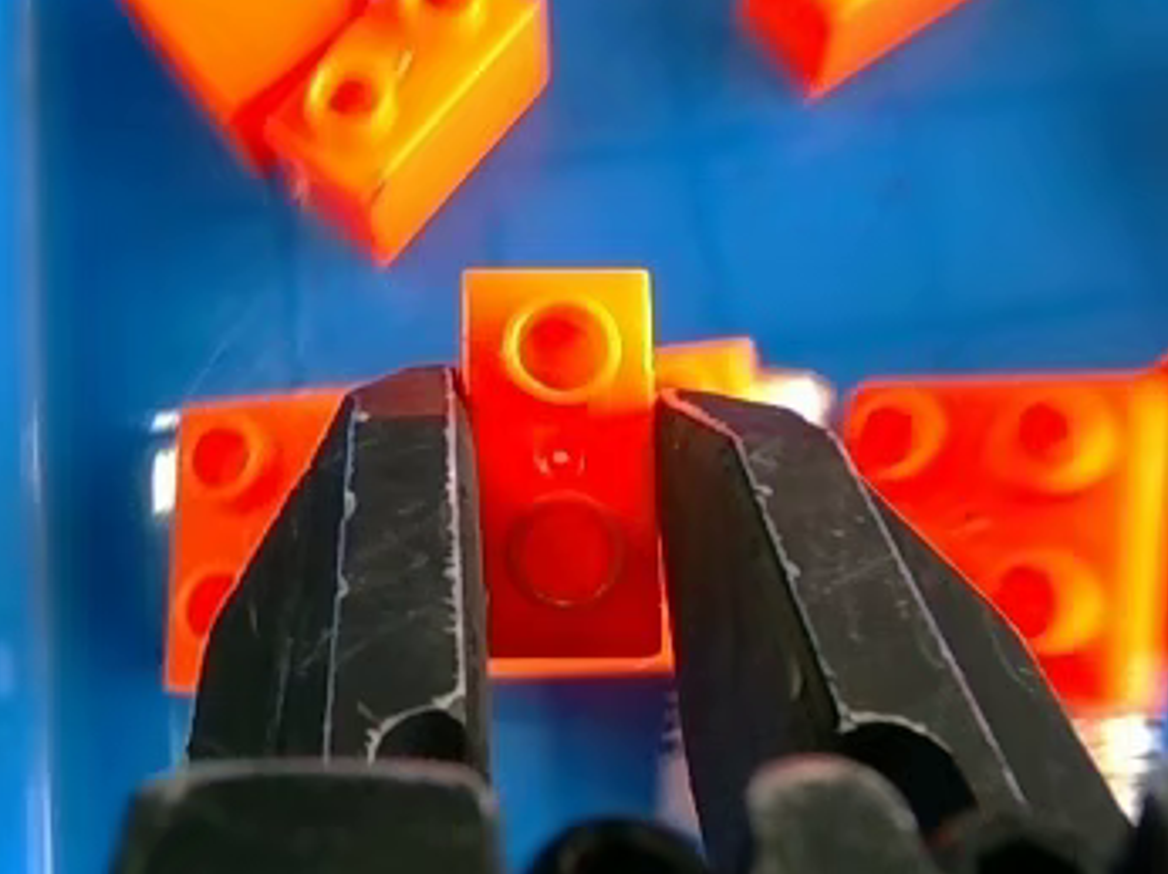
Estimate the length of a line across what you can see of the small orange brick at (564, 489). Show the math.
True span ≈ 3.6 cm
Opposite edges: (556, 271), (571, 672)
Span in pixels = sqrt((571 - 556)^2 + (672 - 271)^2) = 401 px
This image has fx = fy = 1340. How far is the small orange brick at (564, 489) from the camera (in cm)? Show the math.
Distance from the camera = focal length * true span / span in pixels = 1340 * 3.6 / 401 = 12.0 cm
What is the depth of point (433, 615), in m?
0.07
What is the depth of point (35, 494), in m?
0.16
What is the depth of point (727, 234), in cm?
16.2
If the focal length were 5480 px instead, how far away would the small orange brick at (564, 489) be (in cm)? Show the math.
Distance from the camera = focal length * true span / span in pixels = 5480 * 3.6 / 401 = 49.2 cm
